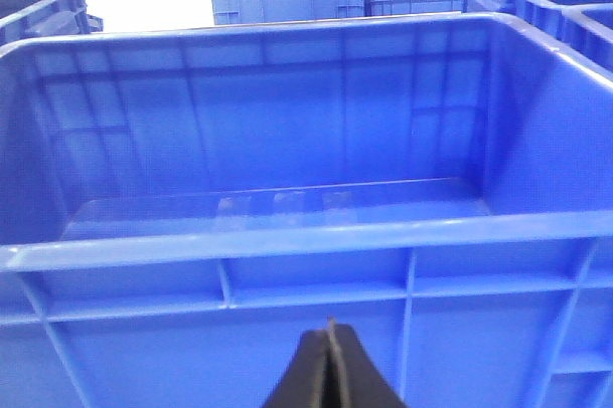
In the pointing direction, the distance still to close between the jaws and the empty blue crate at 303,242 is 0.053m.
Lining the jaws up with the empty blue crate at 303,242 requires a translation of 0.008m left and 0.010m up.
